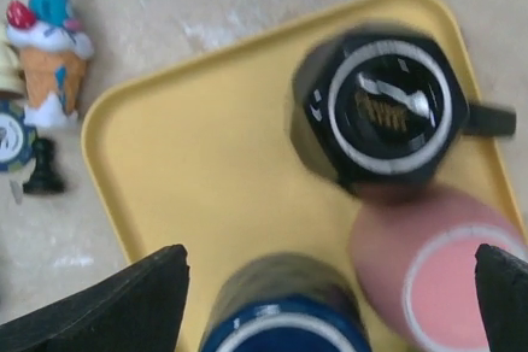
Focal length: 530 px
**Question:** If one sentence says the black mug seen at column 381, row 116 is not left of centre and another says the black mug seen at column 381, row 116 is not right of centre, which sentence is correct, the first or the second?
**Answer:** The first.

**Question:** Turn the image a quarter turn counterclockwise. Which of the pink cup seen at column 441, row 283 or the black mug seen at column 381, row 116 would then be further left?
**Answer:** The black mug.

